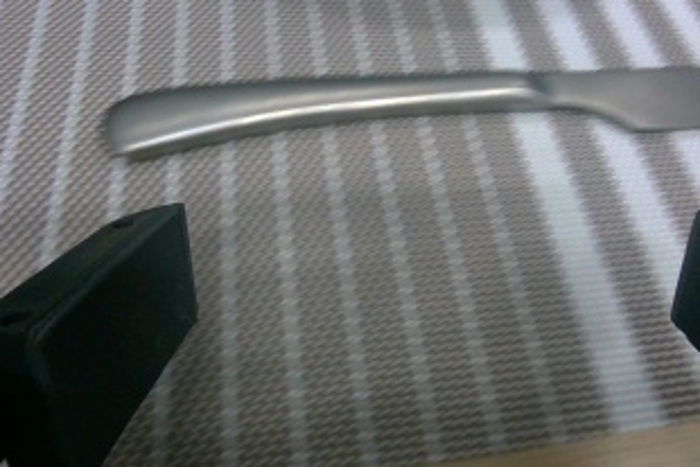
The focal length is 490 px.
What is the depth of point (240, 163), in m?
0.121
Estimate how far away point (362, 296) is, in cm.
10.8
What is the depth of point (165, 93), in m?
0.128
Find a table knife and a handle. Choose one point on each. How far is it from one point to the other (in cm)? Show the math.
Table knife: pixel (653, 100), depth ≈ 14.3 cm
Handle: pixel (163, 122), depth ≈ 12.4 cm
Offset across the image ≈ 13.6 cm
Depth offset = 14.3 − 12.4 = 1.9 cm
Distance = √(offset across the image² + depth offset²) = √(13.6² + 1.9²) = 13.7 cm
